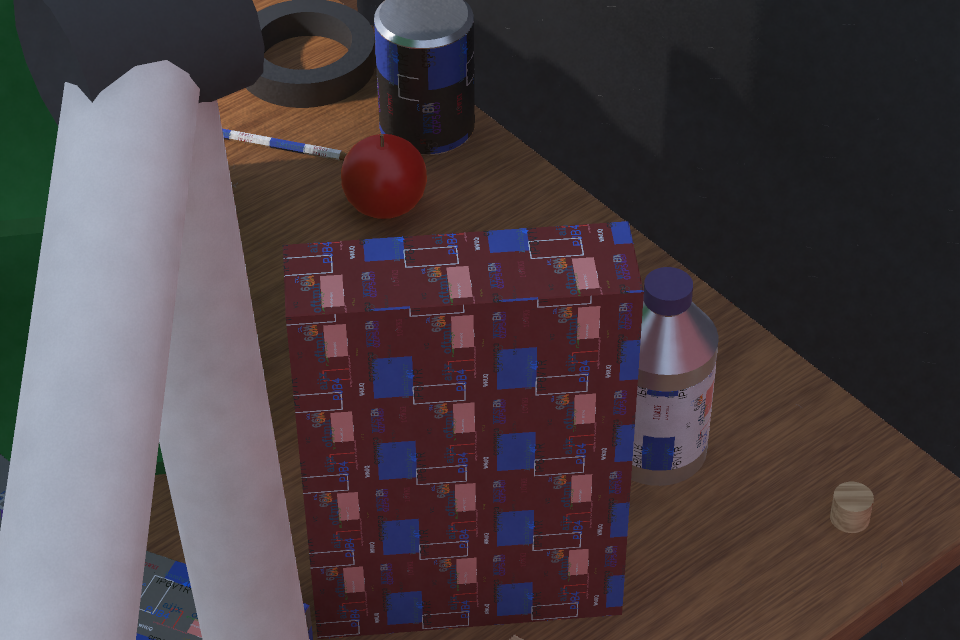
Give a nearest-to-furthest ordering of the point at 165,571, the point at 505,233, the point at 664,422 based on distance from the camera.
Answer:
the point at 505,233 < the point at 165,571 < the point at 664,422

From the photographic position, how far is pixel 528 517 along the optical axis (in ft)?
4.020

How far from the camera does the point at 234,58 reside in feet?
2.561

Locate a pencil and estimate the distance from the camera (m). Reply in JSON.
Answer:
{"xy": [283, 145], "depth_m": 1.614}

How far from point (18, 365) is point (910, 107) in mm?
647

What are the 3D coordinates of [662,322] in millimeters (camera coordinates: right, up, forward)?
(112, -2, 1296)

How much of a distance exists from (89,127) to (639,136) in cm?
106.4

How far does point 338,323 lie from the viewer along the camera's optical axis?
43.32 inches

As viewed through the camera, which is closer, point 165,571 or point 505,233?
point 505,233

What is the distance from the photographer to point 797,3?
1532 mm

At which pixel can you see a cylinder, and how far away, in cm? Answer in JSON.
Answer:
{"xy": [851, 507], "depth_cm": 133.3}

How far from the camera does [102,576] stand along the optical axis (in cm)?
69.2

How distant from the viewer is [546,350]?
3.705 feet

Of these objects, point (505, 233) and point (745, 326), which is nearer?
point (505, 233)

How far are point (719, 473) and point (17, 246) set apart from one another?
0.535 m

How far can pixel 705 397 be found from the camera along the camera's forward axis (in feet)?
4.377

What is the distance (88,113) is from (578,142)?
1.129 meters

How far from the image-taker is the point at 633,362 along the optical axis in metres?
1.142

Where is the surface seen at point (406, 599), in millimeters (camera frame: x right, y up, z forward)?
(-44, -168, 1268)
